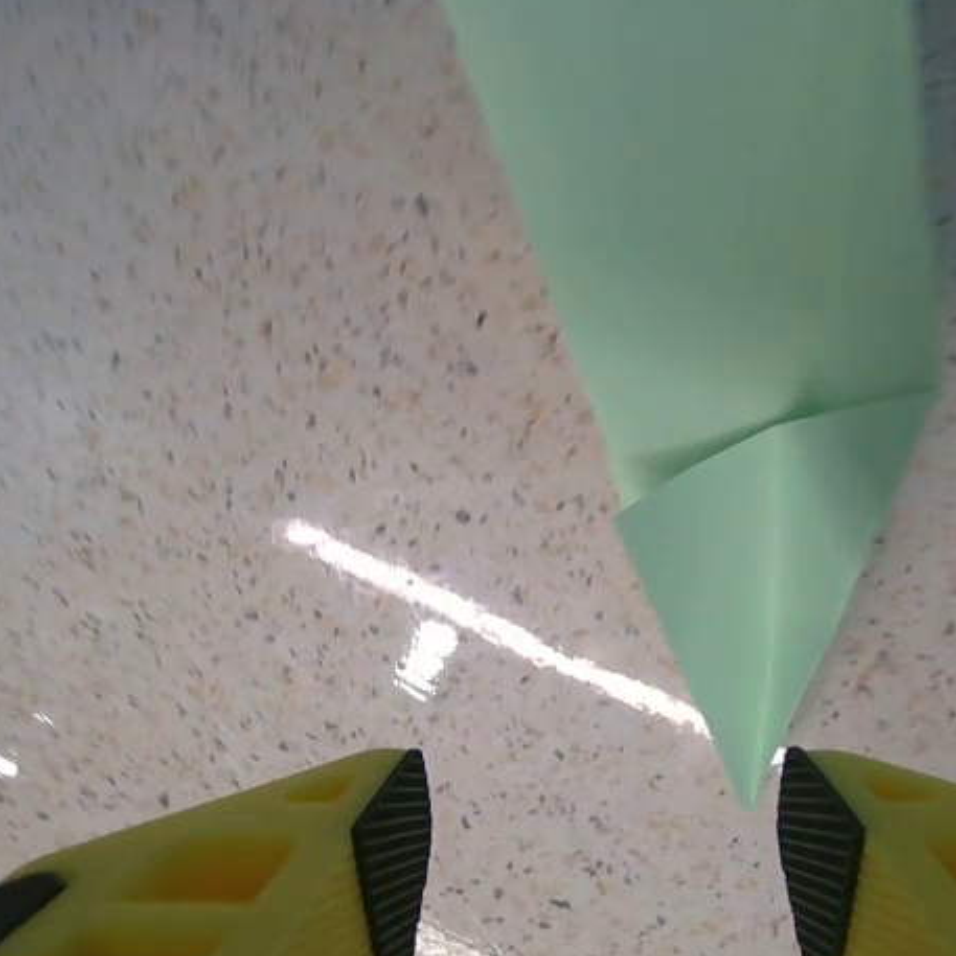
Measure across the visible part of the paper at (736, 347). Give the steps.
Real size ≈ 7.8 cm
Edges: (589, 397), (934, 281)
Size in pixels = √((934 − 589)² + (397 − 281)²) = 364 px
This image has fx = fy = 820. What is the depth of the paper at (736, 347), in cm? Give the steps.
Depth = focal length × real size ÷ size in pixels = 820 × 7.8 ÷ 364 = 17.6 cm
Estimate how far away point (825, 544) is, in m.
0.183
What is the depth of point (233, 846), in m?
0.070
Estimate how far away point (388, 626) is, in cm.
21.6
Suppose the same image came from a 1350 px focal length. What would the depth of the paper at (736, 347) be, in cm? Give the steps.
Depth = focal length × real size ÷ size in pixels = 1350 × 7.8 ÷ 364 = 28.9 cm
